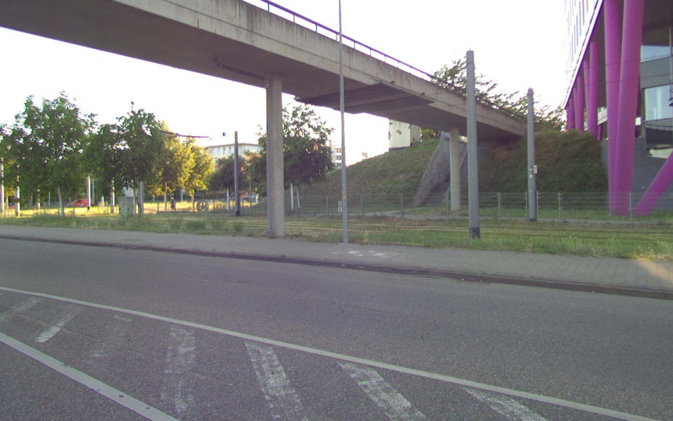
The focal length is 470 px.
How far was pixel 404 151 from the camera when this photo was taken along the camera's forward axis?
151 ft

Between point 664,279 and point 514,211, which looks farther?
point 514,211

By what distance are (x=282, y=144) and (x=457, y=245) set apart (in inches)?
288

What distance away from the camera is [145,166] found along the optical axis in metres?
23.0

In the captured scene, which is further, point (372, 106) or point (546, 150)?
point (546, 150)

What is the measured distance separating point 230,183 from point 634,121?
28419 mm

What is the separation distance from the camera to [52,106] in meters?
25.6

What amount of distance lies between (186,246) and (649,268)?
11.8 meters

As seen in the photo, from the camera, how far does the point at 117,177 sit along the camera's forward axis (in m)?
22.5

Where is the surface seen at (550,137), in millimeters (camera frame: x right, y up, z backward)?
(16283, 5491, -37666)

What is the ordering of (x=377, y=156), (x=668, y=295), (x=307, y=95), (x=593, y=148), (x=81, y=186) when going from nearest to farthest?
(x=668, y=295) < (x=307, y=95) < (x=81, y=186) < (x=593, y=148) < (x=377, y=156)

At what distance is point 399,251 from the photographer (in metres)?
12.6

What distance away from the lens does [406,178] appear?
137 feet

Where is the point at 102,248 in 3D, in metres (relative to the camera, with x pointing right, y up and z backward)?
(-7.84, -1.24, -14.98)

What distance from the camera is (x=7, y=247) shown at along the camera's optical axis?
14.9 meters

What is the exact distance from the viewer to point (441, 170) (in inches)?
1715

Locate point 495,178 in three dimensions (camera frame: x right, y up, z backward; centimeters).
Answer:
(1187, 238, -3658)

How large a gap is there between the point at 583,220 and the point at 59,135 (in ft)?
92.2

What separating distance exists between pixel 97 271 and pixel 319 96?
13830 millimetres

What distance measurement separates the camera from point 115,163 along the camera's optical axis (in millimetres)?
23096

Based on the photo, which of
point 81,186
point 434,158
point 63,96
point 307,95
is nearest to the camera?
point 307,95

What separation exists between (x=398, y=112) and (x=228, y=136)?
13402 millimetres

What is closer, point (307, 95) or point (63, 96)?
point (307, 95)
